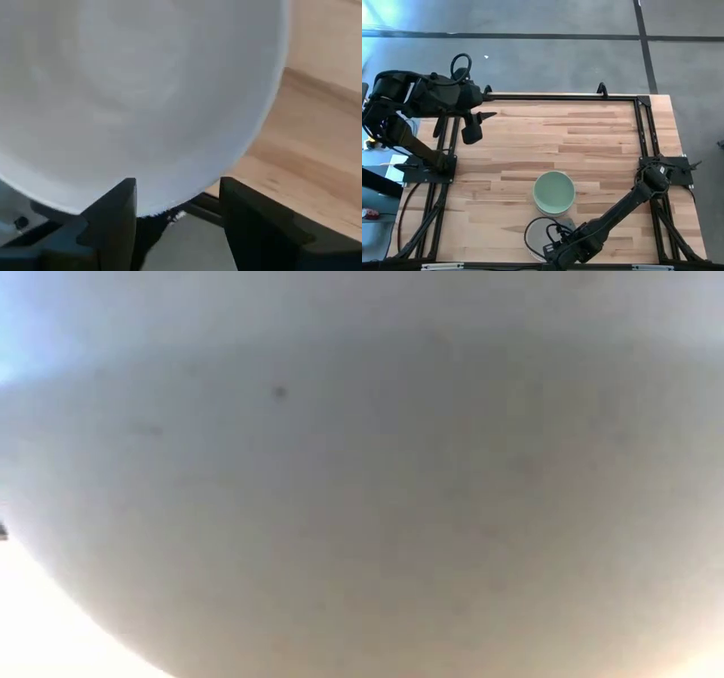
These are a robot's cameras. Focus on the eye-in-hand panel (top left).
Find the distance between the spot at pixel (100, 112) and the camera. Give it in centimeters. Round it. Roughly 18 cm.
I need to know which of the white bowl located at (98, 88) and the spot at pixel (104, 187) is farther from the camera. The white bowl located at (98, 88).
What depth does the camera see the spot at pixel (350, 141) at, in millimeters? Roughly 174 mm.
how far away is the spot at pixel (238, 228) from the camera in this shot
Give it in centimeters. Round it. Roughly 9 cm.
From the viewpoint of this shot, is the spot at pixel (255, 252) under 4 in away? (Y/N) Y.
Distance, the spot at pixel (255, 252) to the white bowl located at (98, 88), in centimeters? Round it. Roughly 14 cm.
